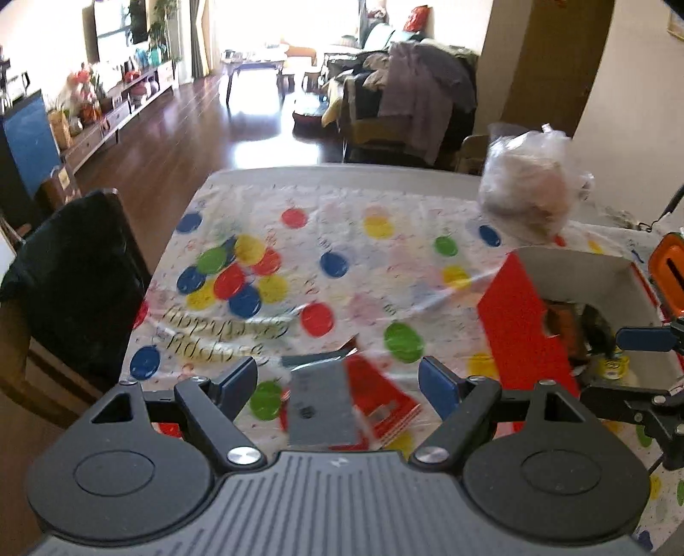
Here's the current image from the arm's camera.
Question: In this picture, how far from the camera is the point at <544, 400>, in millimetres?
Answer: I'd estimate 76 mm.

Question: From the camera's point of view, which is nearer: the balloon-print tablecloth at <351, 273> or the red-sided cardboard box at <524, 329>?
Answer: Closer: the red-sided cardboard box

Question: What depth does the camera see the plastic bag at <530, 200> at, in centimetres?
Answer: I'd say 47.2 cm.

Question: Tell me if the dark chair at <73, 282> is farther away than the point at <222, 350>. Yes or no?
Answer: yes

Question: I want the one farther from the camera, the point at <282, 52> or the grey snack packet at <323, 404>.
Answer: Probably the point at <282, 52>.

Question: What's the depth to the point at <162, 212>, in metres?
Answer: 1.675 m.

